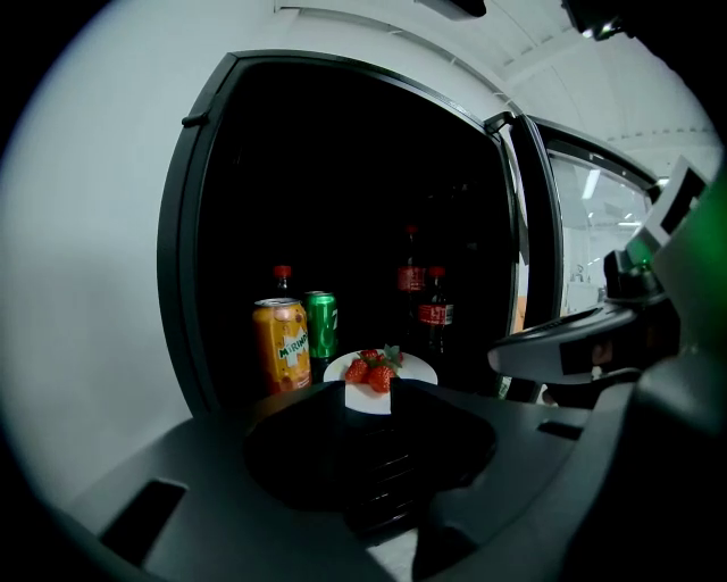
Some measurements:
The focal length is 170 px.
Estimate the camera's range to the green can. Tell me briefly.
Around 26.0cm.
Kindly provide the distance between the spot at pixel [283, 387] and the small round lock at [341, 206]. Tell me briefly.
I don't see the small round lock anywhere in the frame.
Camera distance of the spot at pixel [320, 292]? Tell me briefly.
Depth: 26.6cm.
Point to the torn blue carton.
No torn blue carton in view, so I can't say.
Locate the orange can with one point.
[281, 344]
